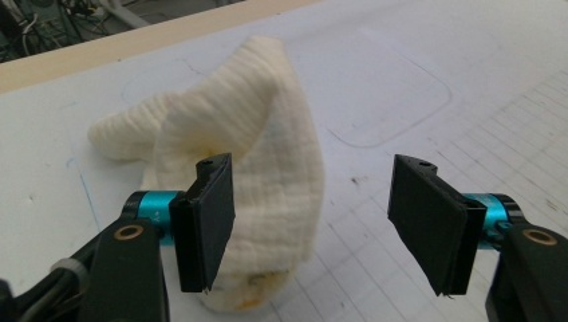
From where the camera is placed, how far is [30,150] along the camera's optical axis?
0.23 meters

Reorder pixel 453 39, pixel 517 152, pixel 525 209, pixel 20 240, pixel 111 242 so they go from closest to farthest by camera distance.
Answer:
pixel 111 242, pixel 20 240, pixel 525 209, pixel 517 152, pixel 453 39

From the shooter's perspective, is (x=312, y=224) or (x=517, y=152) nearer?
(x=312, y=224)

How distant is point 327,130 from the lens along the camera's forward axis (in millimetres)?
251

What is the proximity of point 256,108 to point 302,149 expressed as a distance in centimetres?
3.1

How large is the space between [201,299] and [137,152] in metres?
0.11

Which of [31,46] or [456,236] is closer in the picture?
[456,236]

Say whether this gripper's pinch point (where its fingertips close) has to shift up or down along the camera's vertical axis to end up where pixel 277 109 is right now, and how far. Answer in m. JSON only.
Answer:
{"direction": "up", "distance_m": 0.032}

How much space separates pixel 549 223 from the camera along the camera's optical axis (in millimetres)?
206

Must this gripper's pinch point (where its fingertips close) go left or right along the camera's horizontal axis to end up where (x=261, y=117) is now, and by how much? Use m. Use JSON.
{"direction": "left", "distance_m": 0.021}

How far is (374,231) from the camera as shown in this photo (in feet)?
0.64

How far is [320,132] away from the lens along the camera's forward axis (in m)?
0.25

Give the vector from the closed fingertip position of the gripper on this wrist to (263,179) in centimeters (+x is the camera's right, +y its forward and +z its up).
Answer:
(-2.0, 3.0, -0.1)

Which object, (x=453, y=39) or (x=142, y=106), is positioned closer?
(x=142, y=106)

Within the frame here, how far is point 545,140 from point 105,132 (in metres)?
0.36

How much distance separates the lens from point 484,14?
402 mm

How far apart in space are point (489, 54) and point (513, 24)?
0.321 ft

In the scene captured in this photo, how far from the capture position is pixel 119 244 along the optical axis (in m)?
0.06

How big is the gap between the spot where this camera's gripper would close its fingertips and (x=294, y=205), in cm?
3.6

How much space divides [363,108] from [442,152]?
7.8cm

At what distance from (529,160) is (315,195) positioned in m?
0.21

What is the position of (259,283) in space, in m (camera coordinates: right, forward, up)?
(-0.014, 0.163, -0.069)

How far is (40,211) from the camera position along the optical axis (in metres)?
0.20

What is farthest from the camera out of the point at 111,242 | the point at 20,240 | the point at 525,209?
the point at 525,209

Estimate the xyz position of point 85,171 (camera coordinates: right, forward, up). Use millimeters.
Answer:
(-149, 216, -7)

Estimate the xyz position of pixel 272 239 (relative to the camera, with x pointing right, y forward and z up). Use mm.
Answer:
(-6, 143, -38)

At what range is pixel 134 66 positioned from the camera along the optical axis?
0.29 metres
